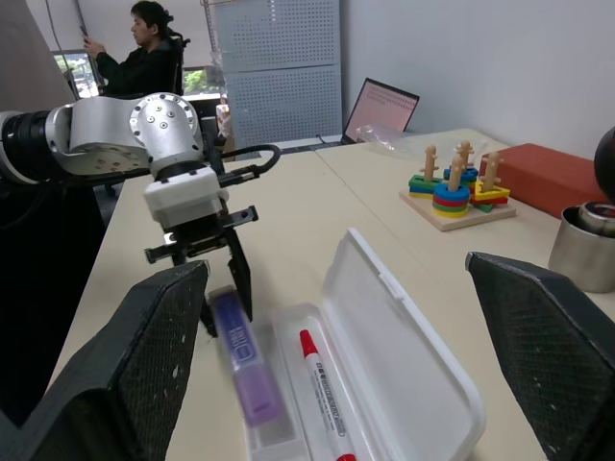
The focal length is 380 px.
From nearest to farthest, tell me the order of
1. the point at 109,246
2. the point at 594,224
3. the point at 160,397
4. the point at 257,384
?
the point at 160,397 → the point at 257,384 → the point at 594,224 → the point at 109,246

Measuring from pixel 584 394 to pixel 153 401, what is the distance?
7.3 cm

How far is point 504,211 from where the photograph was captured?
1.763ft

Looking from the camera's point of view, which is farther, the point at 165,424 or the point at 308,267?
the point at 308,267

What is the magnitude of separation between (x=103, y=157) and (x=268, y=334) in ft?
0.714

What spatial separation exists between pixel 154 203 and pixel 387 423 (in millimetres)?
223

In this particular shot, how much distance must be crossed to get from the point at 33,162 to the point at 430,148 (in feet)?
1.650

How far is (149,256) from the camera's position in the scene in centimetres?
31.3

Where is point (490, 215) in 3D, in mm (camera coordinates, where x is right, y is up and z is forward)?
(268, 24, 533)

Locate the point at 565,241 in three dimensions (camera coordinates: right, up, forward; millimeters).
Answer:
(289, -10, 408)

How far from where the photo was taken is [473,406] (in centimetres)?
18.9

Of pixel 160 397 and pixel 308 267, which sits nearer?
pixel 160 397

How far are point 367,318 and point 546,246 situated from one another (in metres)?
0.329

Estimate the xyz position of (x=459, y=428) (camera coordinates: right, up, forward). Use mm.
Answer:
(83, -104, 198)

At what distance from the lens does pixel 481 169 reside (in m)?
0.635

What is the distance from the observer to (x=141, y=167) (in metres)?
0.338

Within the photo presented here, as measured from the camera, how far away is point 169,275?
85mm

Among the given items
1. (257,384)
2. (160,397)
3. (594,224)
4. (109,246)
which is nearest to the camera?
(160,397)

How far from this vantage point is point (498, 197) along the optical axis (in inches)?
21.26

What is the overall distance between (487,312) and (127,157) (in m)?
0.314

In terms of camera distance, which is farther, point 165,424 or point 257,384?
point 257,384

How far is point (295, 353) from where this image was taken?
0.339 metres

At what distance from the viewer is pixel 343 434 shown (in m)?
0.265
